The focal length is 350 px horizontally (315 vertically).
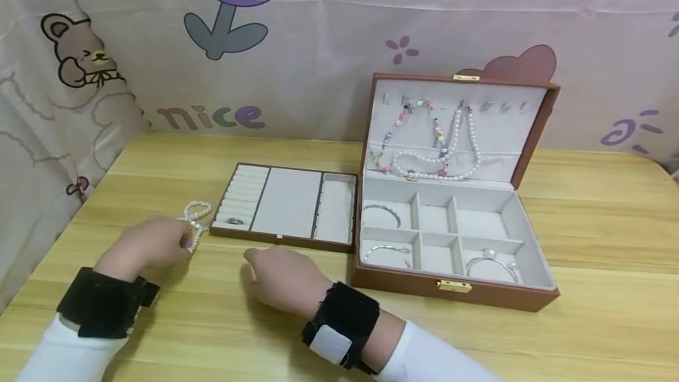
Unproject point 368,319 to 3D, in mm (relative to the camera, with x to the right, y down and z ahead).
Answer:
(25, 129, 338)

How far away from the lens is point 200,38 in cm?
47.0

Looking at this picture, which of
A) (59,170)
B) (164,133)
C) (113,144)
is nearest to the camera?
(59,170)

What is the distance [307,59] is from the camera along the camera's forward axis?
1.685ft

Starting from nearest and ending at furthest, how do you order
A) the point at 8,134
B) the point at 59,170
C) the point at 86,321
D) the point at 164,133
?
the point at 86,321 → the point at 8,134 → the point at 59,170 → the point at 164,133

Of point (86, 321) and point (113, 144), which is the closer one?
point (86, 321)

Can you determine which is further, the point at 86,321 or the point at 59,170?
the point at 59,170

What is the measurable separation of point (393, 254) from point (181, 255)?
285 mm

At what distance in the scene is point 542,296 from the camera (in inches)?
17.94

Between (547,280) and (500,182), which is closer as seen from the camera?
(547,280)

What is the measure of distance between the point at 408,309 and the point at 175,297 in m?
0.298

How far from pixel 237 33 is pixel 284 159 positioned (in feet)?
0.820

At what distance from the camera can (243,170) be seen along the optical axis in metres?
0.584

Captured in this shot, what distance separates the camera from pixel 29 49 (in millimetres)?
396

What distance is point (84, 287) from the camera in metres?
0.319

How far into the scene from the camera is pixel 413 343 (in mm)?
338

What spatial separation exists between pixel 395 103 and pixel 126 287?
41.4 centimetres

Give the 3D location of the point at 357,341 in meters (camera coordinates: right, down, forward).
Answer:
(0.015, 0.147, 0.330)

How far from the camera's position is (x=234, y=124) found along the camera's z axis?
2.120 ft

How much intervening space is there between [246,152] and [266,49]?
0.702 ft

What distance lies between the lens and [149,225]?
39.0cm

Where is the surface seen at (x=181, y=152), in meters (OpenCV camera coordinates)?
(-0.295, -0.079, 0.619)

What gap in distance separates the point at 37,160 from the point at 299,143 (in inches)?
16.62
